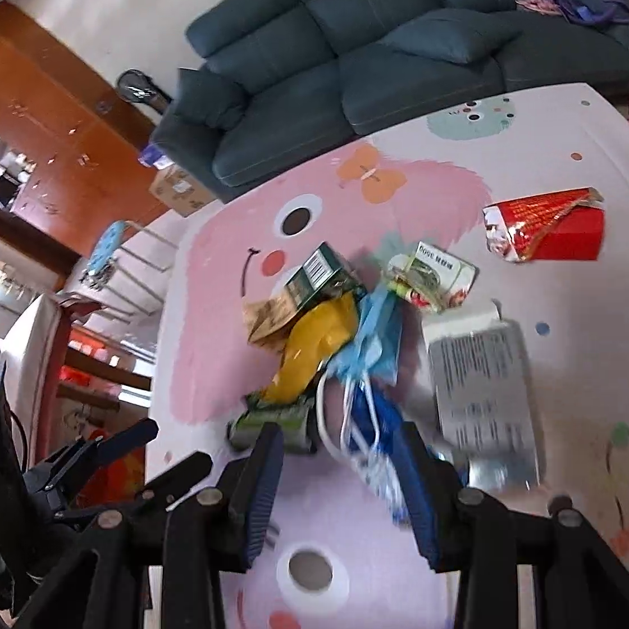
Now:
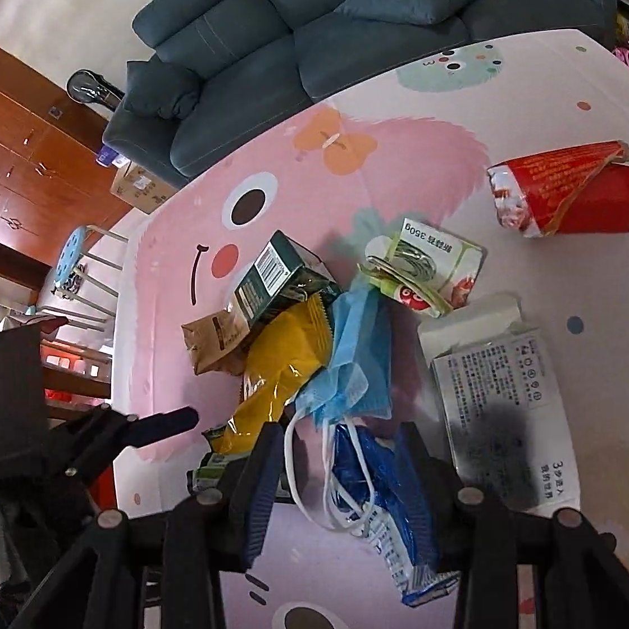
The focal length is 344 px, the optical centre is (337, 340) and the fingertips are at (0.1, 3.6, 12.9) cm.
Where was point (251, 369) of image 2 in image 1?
[294, 342]
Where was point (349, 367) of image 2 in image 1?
[369, 339]
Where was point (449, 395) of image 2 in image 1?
[440, 371]
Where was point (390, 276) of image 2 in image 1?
[404, 282]
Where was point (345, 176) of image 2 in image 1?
[378, 204]
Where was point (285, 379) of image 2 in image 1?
[321, 347]
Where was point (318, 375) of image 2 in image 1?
[346, 347]
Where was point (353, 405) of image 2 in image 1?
[370, 366]
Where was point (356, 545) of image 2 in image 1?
[362, 488]
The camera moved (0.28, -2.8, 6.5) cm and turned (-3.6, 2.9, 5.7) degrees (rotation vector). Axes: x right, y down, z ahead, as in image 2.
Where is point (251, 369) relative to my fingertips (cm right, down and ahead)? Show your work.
In image 1: (294, 342)
Lens distortion: small
Corrected for the turn = (294, 342) rotated by (3.6, -2.9, -5.7) degrees = (275, 326)
Disparity in y = 326 - 369 = -43 px
Pixels from centre = 326 - 340 = -14 px
Depth = (focal length * move down - pixels from centre * move ahead) / disparity = (344 * (-2.8) - (-14) * 6.5) / (-43) = (-963.2 - (-91)) / (-43) = -872.2 / (-43) = 20.3 cm
Right of the camera = (x - centre x) * depth / focal length = (251 - 337) * 20.3 / 344 = -5.1 cm
Down from the camera = (y - centre y) * depth / focal length = (369 - 340) * 20.3 / 344 = 1.7 cm
Offset = (right, down, depth) - fingertips = (-5.1, 1.7, 20.3) - (0.1, 3.6, 12.9) = (-5.2, -1.9, 7.4) cm
Would closing now pinch that exact spot? no
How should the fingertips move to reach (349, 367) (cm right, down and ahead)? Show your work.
In image 1: (369, 339)
Lens distortion: small
Corrected for the turn = (369, 339) rotated by (3.6, -2.9, -5.7) degrees = (350, 315)
Disparity in y = 315 - 367 = -52 px
Pixels from centre = 315 - 340 = -25 px
Depth = (focal length * move down - pixels from centre * move ahead) / disparity = (344 * (-2.8) - (-25) * 6.5) / (-52) = (-963.2 - (-162.5)) / (-52) = -800.7 / (-52) = 15.4 cm
Right of the camera = (x - centre x) * depth / focal length = (349 - 337) * 15.4 / 344 = 0.5 cm
Down from the camera = (y - centre y) * depth / focal length = (367 - 340) * 15.4 / 344 = 1.2 cm
Offset = (right, down, depth) - fingertips = (0.5, 1.2, 15.4) - (0.1, 3.6, 12.9) = (0.4, -2.4, 2.5) cm
Would closing now pinch that exact spot? no
